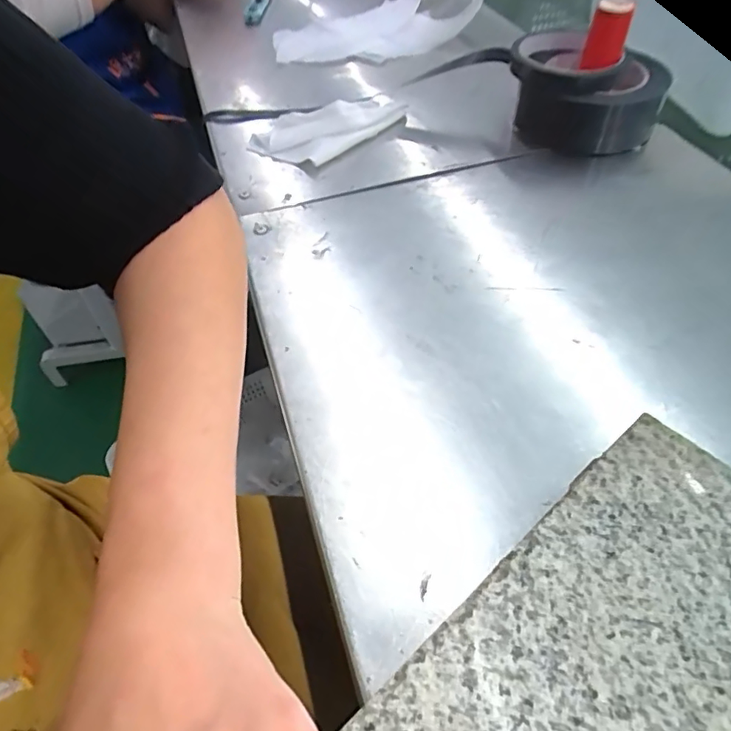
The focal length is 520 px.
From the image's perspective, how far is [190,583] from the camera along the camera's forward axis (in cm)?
17.0

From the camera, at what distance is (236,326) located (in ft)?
0.798

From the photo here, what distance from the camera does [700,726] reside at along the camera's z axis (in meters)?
0.179

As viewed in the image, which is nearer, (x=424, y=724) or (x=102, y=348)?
(x=424, y=724)

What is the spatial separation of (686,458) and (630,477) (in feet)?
0.099

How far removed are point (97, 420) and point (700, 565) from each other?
1310mm

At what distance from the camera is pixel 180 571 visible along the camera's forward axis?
17.2 cm

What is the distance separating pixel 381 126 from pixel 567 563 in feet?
1.387

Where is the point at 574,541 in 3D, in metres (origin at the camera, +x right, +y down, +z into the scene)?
(0.089, 0.075, 0.221)

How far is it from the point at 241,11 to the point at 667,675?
883 mm

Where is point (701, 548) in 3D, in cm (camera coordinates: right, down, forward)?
(14.1, 7.7, 21.7)

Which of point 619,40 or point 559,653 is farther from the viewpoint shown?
point 619,40

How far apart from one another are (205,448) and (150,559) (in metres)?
0.046

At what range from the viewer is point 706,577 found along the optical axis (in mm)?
210

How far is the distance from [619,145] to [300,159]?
10.99 inches

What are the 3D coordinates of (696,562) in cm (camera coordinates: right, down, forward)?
(13.7, 8.1, 21.4)

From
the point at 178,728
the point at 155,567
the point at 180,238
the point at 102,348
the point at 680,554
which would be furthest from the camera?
the point at 102,348

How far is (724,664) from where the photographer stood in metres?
0.190

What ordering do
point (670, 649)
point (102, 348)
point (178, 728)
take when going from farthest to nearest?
point (102, 348) → point (670, 649) → point (178, 728)

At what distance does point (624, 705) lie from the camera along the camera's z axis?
0.184 m

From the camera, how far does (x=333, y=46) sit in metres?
0.593

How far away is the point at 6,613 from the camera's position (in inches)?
9.40

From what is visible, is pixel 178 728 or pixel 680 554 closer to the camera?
pixel 178 728
